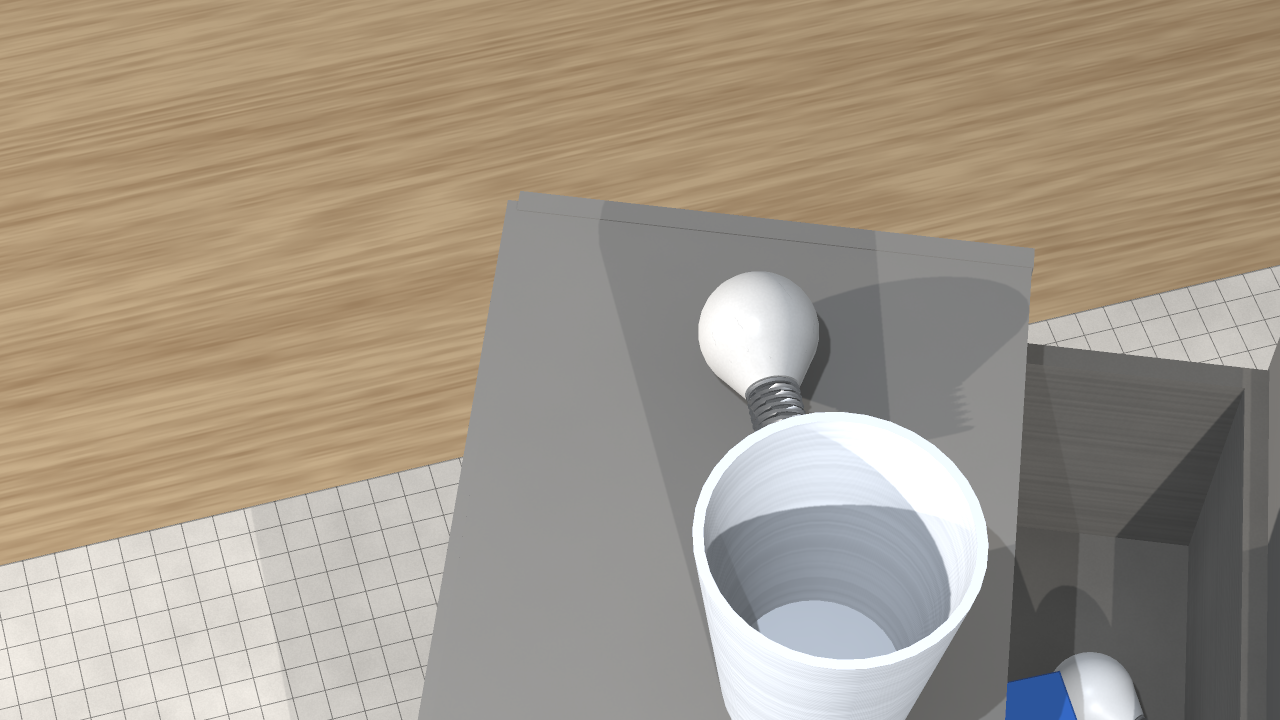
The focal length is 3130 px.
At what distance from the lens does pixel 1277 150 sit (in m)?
2.644

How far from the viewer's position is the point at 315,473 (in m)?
2.445

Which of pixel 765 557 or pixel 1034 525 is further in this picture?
pixel 1034 525

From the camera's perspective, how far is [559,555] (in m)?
0.946

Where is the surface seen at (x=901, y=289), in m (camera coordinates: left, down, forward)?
(-0.084, -0.023, 1.003)

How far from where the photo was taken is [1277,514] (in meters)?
0.984

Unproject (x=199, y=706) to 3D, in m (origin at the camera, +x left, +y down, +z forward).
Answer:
(0.197, 0.155, 1.397)

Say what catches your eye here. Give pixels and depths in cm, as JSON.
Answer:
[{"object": "cup", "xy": [834, 567], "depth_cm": 92.3}]

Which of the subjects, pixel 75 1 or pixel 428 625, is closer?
pixel 428 625

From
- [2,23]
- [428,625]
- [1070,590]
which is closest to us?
[1070,590]

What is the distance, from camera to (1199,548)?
1.088m

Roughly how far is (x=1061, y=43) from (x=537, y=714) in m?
1.865

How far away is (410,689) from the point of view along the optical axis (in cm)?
140.5

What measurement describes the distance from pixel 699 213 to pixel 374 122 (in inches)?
64.65

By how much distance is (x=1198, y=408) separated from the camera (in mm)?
1041

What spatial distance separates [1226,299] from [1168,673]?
478mm

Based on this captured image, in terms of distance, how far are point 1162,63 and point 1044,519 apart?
5.378ft

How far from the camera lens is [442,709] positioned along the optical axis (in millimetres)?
917
